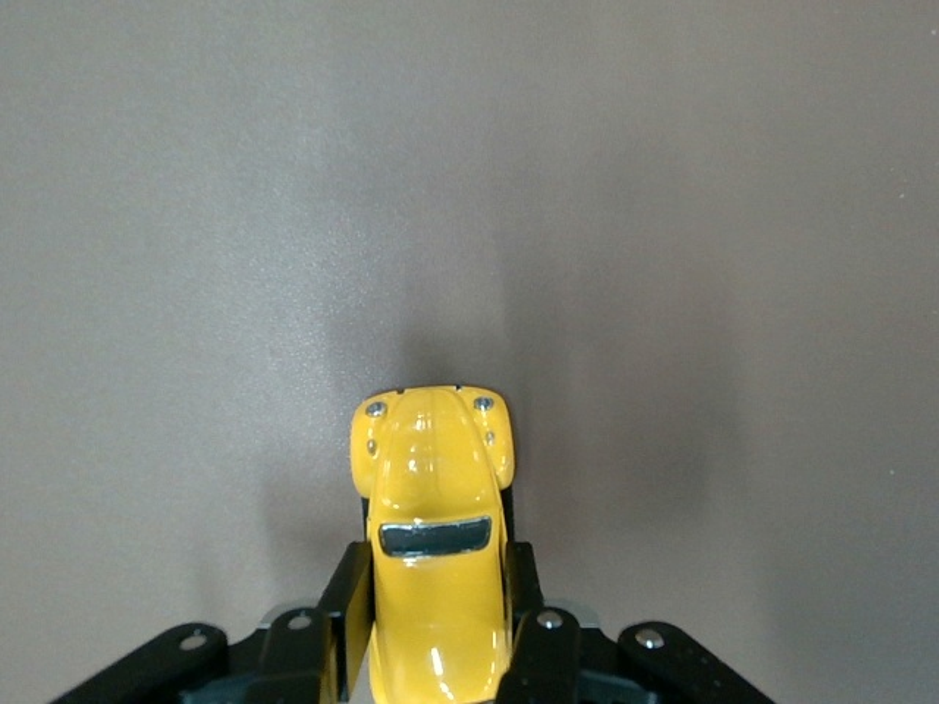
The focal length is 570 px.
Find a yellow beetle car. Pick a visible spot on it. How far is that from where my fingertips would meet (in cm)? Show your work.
Where the fingertips would meet: at (438, 573), depth ≈ 16.4 cm
Yellow beetle car: at (432, 453), depth ≈ 15.1 cm
Ahead = object depth - fingertip depth = 15.1 - 16.4 = -1.3 cm
Right of the fingertips ≈ -0.1 cm
Down from the fingertips ≈ -3.7 cm
Total distance = √(ahead² + right² + down²) = √((-1.3)² + (-0.1)² + (-3.7)²) = 3.9 cm
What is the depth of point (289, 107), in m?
0.175
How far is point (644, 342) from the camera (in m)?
0.186
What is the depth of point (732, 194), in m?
0.187
